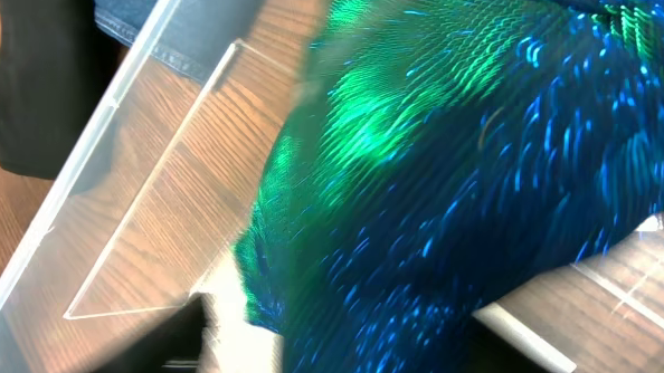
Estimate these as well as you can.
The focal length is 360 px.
Input: Range to the spot at <43, 220>? Give it in cm. Roughly is fine. Don't use digits.
Output: sixteen centimetres
Input: Find the depth of the spot at <275, 77>. Give it in cm. Roughly is fine. Don't use digits.
Output: twenty-eight centimetres
Input: Is distance camera to the spot at <100, 25> smaller than 20 centimetres? Reply YES or NO.
Output: NO
Input: Using depth, how far is the spot at <275, 77> from the spot at <43, 220>? Give it in cm. Roughly is fine. Don't use digits.
Output: eighteen centimetres
Input: distance the spot at <100, 25> and the spot at <551, 313>
Give it in cm. Roughly is fine. Don't use digits.
Output: forty centimetres
Input: what depth is the spot at <551, 313> at
Give it in cm. Roughly is fine. Don't use digits.
Output: twenty centimetres
